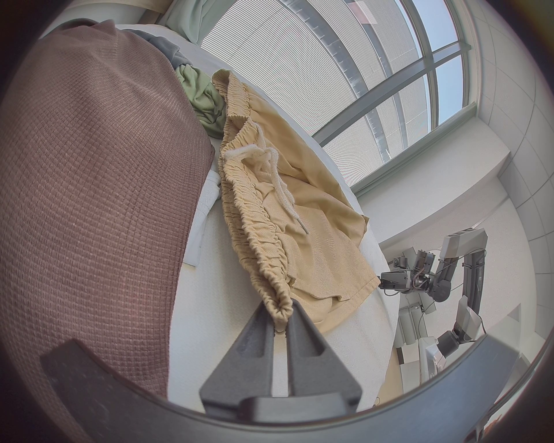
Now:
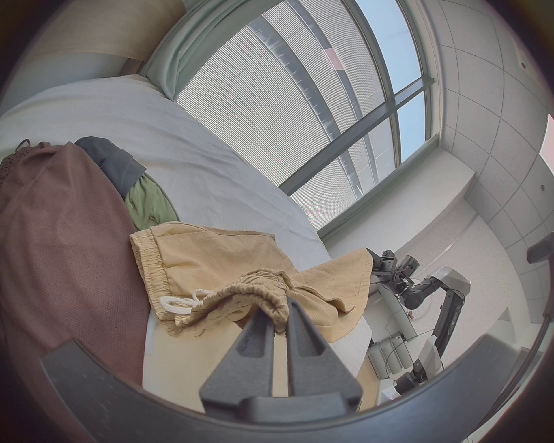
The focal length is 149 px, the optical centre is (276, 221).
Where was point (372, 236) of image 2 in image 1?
[402, 200]
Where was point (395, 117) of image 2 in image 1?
[433, 74]
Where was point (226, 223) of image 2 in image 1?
hidden
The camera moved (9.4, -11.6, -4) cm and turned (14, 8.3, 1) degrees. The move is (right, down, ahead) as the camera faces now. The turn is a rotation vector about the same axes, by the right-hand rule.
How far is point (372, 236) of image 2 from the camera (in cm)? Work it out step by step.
Same point in image 1: (402, 200)
Lens distortion: too large to triangulate
Estimated depth ≈ 189.1 cm
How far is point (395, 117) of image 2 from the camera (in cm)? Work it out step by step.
Same point in image 1: (433, 74)
Lens distortion: too large to triangulate
Estimated depth ≈ 128.7 cm
